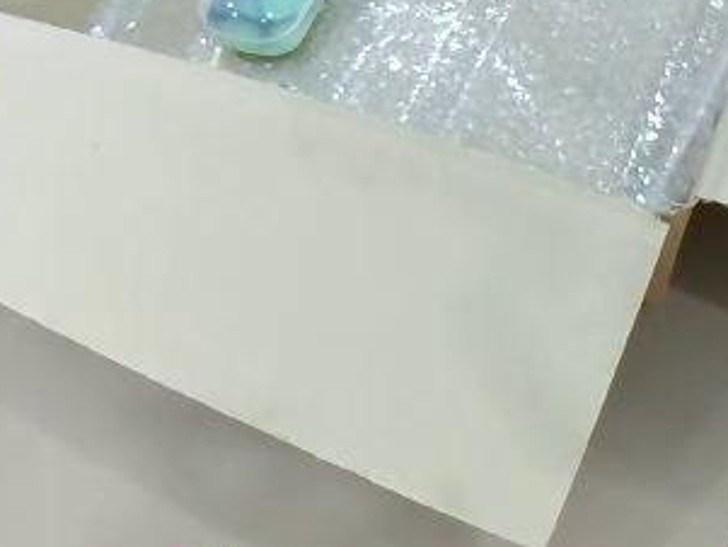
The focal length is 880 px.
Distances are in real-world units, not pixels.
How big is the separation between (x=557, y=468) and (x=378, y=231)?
0.109m

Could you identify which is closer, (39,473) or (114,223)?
(114,223)

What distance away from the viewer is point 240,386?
1.123 feet

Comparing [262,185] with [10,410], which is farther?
[10,410]

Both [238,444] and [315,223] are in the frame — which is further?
[238,444]

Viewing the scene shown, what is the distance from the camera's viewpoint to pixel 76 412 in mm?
418

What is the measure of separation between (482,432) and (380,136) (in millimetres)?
116

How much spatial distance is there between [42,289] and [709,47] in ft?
1.117

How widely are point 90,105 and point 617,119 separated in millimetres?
247

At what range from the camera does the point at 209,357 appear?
1.140ft

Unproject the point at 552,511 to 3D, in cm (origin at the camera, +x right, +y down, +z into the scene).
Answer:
(6.7, 8.5, 30.0)

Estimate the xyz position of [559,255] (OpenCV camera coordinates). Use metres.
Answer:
(0.069, -0.007, 0.303)

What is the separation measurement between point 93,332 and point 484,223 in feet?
0.574

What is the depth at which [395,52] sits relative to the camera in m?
0.450

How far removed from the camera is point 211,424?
0.400 meters

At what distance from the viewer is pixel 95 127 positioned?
1.220 ft

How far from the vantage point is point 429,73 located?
1.448 feet

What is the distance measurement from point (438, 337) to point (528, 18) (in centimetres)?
21.0

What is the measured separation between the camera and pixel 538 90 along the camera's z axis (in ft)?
1.394

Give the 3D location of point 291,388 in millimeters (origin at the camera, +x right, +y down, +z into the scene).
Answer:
(-28, 44, 335)

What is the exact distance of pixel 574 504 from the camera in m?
0.353

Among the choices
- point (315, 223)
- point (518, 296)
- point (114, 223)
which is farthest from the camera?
point (114, 223)

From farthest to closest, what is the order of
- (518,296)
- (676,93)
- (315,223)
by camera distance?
1. (676,93)
2. (315,223)
3. (518,296)
